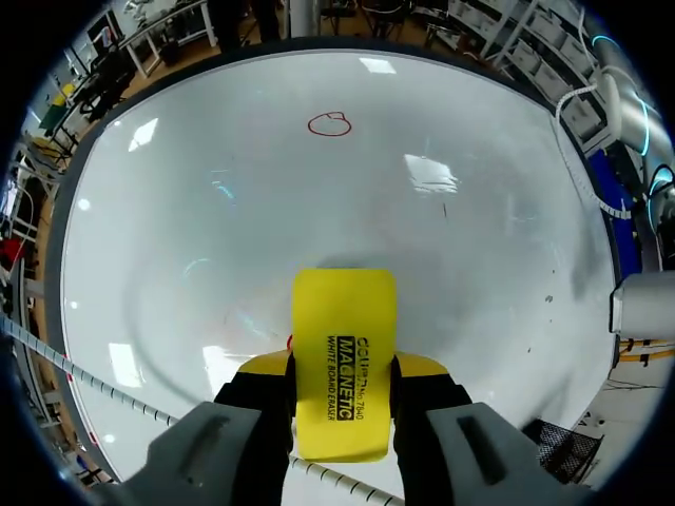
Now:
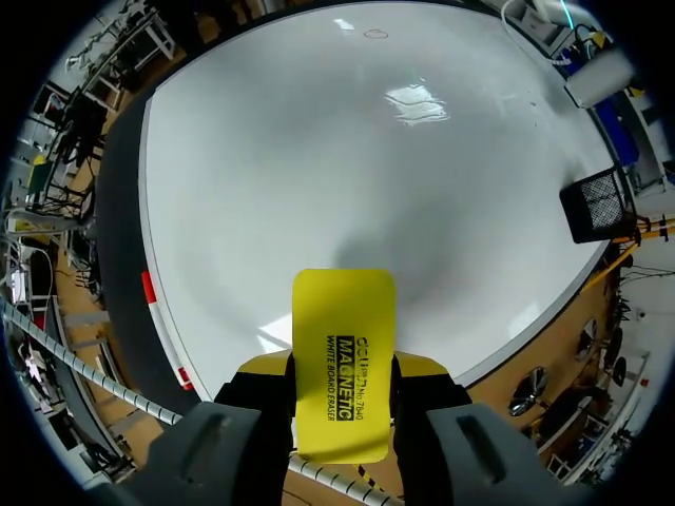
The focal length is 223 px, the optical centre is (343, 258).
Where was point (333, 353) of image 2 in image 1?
moved
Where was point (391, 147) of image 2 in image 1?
hidden
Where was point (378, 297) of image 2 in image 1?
moved
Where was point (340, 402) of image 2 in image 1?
moved
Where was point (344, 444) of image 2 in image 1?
moved
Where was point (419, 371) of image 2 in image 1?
on the gripper
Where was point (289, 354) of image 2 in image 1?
on the gripper
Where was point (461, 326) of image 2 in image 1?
out of view
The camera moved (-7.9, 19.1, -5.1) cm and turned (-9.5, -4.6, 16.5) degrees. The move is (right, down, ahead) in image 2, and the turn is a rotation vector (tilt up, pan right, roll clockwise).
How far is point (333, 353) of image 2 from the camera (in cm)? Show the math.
Same point in image 1: it moved, so can't triangulate
Estimated depth ~ 9.1 cm
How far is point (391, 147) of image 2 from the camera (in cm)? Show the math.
Same point in image 1: hidden, so can't triangulate
Estimated depth ~ 18.0 cm
